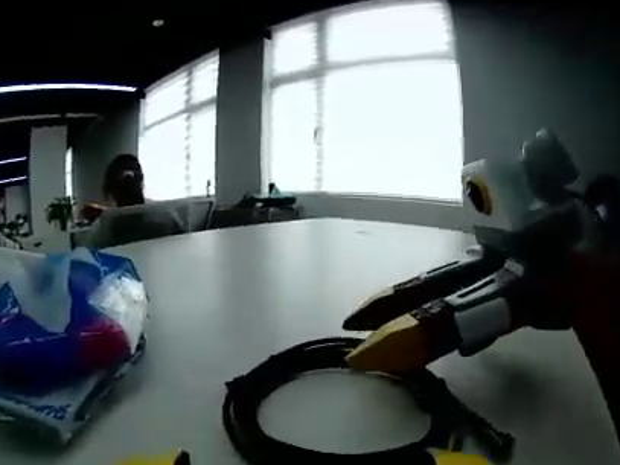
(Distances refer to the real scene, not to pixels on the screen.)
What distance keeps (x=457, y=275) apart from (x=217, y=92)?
371.5 cm

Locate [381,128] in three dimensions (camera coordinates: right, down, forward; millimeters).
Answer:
(542, -825, 2385)

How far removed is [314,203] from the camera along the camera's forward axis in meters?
2.693

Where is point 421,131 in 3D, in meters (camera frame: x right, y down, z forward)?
(0.798, -0.772, 2.204)

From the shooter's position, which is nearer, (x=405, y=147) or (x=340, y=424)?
(x=340, y=424)

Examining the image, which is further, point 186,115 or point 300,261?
point 186,115

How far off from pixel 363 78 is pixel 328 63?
40.3cm

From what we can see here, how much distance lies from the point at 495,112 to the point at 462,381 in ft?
7.202

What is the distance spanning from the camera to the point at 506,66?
1.710 meters

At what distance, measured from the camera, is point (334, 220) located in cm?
170.3

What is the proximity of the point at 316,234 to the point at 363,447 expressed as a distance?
957 mm

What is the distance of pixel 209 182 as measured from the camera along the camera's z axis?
358.8cm

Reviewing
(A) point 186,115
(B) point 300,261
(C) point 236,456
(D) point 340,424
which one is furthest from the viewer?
(A) point 186,115

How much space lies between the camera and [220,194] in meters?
3.400

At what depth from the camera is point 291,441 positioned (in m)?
0.137

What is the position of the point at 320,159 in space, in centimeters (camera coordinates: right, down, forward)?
(8.9, -63.3, 272.6)

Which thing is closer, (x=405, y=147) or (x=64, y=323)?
(x=64, y=323)

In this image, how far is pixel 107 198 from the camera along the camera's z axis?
136.6cm

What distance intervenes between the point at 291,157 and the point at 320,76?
2.647ft

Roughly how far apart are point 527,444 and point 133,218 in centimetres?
143.9

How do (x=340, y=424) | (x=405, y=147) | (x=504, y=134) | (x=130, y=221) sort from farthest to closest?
(x=405, y=147), (x=504, y=134), (x=130, y=221), (x=340, y=424)

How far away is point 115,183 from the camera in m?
1.331

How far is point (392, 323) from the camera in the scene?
0.177 meters
